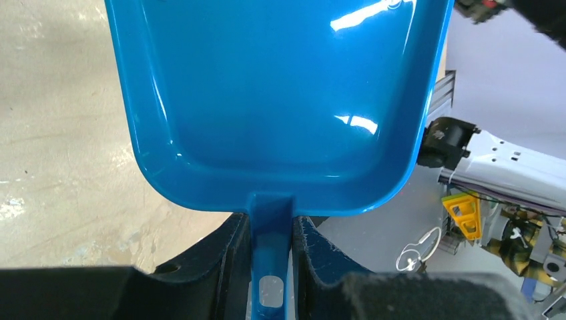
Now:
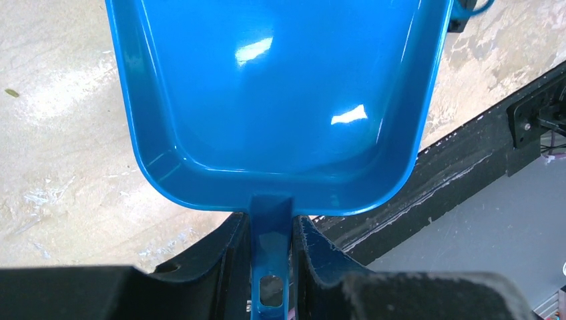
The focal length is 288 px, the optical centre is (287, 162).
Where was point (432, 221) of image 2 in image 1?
hidden
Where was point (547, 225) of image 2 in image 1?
[387, 230]
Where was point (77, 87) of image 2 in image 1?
out of view
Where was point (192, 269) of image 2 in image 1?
on the gripper
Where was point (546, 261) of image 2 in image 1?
[387, 259]
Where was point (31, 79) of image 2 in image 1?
out of view
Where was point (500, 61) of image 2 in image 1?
hidden
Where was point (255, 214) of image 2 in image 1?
moved
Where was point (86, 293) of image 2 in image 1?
on the gripper
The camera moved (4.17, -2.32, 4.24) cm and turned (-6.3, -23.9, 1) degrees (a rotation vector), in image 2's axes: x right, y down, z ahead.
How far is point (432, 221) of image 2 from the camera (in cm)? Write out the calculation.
Same point in image 1: hidden, so can't triangulate
Depth ≈ 40.9 cm
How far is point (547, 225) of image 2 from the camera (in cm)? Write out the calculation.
Same point in image 1: (387, 230)
Lens distortion: small
Without the rotation = (387, 230) rotated by (6.3, 23.9, -1) degrees = (552, 208)
Parallax in y = 208 - 225 = -17 px
Pixels from centre = 208 - 162 = 46 px
Depth = (focal length · move down - pixels from centre · move ahead) / parallax = (288 · (-2.32) - 46 · 4.24) / (-17) = (-668.16 - 195.04) / (-17) = -863.2 / (-17) = 50.8 cm
